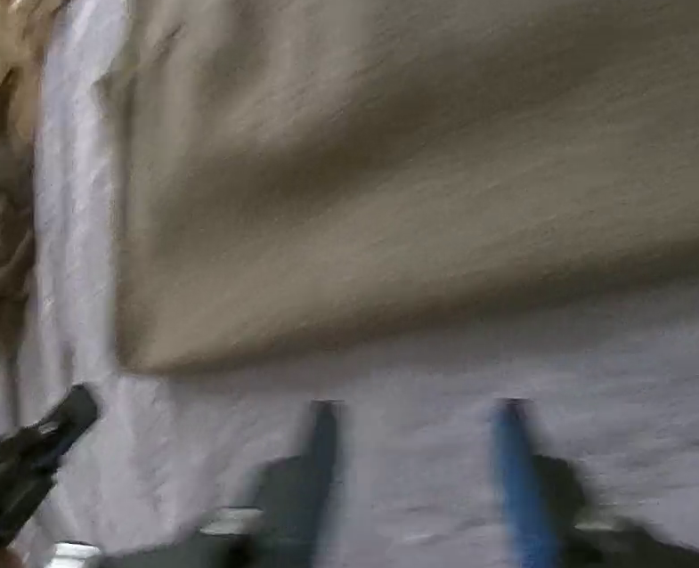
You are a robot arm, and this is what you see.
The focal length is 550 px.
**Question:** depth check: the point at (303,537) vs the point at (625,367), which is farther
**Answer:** point at (625,367)

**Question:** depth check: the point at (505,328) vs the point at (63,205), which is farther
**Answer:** point at (63,205)

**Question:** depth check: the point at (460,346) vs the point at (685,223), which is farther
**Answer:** point at (460,346)

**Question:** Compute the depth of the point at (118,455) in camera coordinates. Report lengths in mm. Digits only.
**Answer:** 457

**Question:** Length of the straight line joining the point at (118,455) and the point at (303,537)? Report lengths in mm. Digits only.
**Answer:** 440

